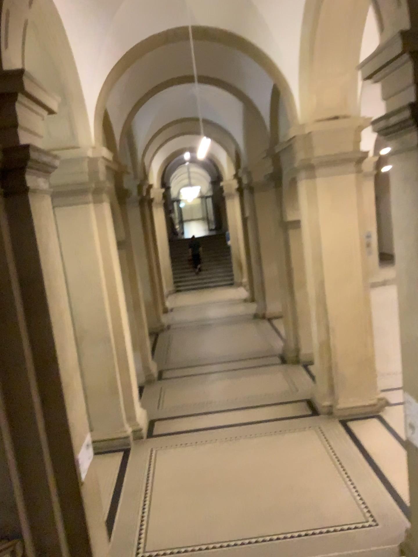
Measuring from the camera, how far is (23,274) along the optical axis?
343 cm

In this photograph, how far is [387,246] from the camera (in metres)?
4.14

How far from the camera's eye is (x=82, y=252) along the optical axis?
4422mm

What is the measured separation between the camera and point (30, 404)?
3.44 meters

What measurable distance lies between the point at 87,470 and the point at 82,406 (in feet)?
1.68

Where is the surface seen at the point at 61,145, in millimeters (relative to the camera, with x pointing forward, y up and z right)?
(4156, 1165, -1322)

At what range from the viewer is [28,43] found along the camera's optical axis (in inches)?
141

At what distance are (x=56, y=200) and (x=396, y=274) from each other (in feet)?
9.59

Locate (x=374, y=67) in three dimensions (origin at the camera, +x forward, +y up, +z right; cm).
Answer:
(382, 171, 134)

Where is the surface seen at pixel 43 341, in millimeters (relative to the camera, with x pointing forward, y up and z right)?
(3559, -493, -1265)

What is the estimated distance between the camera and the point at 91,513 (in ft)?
13.0

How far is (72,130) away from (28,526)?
11.1 ft

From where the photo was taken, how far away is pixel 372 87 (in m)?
3.89

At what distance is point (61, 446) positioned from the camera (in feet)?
12.2

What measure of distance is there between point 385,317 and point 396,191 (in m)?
1.25

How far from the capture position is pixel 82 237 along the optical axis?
443 centimetres
